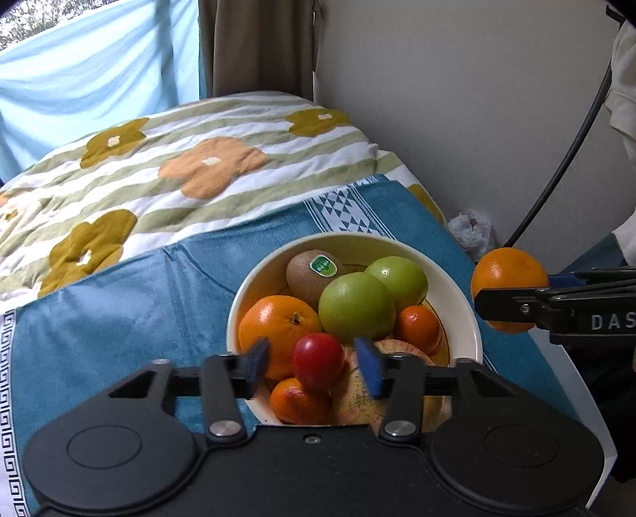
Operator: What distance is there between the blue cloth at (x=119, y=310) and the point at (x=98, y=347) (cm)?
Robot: about 4.3 centimetres
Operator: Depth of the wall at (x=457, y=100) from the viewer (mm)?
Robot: about 665 millimetres
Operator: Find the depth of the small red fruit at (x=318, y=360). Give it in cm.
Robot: about 16.3 centimetres
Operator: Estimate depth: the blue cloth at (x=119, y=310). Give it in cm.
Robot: about 24.1 centimetres
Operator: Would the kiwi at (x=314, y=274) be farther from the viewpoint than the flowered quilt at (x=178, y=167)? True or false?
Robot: false
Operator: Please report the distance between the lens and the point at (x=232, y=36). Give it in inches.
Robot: about 36.0 inches
